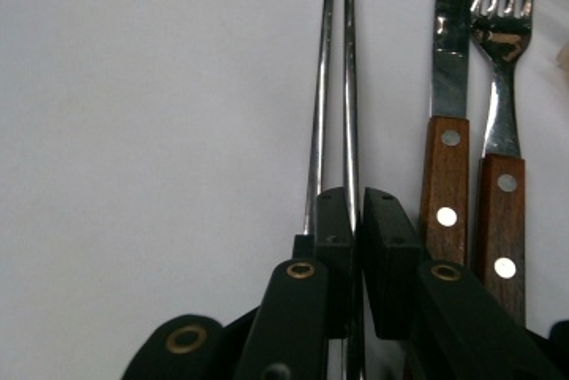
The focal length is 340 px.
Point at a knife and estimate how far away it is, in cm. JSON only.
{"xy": [443, 205], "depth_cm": 10.6}
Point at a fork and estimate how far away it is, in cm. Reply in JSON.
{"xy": [501, 21], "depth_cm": 13.4}
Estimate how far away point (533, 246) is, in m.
0.11
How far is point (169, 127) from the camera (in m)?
0.13
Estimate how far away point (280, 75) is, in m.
0.14
